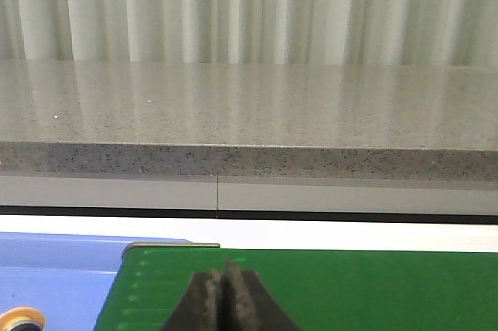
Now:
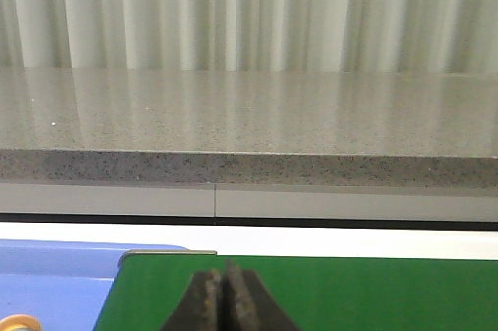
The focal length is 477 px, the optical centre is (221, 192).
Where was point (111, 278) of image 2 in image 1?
[114, 271]
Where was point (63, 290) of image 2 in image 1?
[66, 283]
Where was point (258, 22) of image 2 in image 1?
[261, 15]
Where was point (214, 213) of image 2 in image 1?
[217, 206]
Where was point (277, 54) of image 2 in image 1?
[280, 46]
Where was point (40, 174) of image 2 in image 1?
[43, 167]
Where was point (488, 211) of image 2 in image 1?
[492, 205]
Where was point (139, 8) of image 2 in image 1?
[142, 0]
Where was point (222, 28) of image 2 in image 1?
[225, 21]
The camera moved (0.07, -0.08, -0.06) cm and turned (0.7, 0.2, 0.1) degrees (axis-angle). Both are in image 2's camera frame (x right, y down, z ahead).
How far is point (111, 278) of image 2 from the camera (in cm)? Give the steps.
Same point in image 1: (114, 271)
Lens distortion: small
Without the rotation = (114, 271) rotated by (-0.7, -0.2, -0.1) degrees = (112, 277)
Parallax in x = 112 - 111 = 1 px, too small to triangulate
Depth by eye: about 47.1 cm
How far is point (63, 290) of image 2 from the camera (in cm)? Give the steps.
Same point in image 1: (66, 283)
Lens distortion: small
Without the rotation = (66, 283) rotated by (-0.7, -0.2, -0.1) degrees = (64, 289)
Parallax in x = 64 - 63 = 1 px, too small to triangulate
Depth by eye: about 45.6 cm
